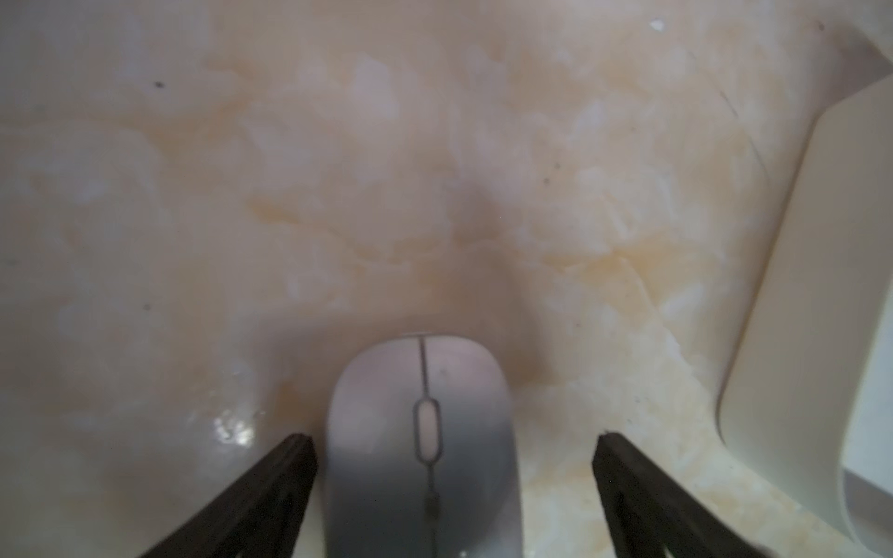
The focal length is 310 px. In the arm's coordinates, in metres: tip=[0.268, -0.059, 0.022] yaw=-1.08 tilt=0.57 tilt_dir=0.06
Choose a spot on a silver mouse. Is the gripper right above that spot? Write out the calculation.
Silver mouse: at (420, 435)
Where the gripper would land: (449, 452)
Gap right in the image ≈ -0.011 m
Gap up in the image ≈ 0.009 m
Image right, in the arm's axes = (cos(yaw), sin(yaw)) = (cos(-1.08), sin(-1.08)) = (0.471, -0.882)
Image up, in the arm's axes = (-sin(yaw), cos(yaw)) = (0.882, 0.471)
Move = gap right × image right + gap up × image up = -0.011 × (0.471, -0.882) + 0.009 × (0.882, 0.471) = (0.003, 0.014) m
Target = tip + move = (0.268, -0.059) + (0.003, 0.014) = (0.271, -0.045) m
Length of the move = √(0.003² + 0.014²) = 0.014 m
Lined up (within 0.02 m)? 0.014 < 0.02, so yes
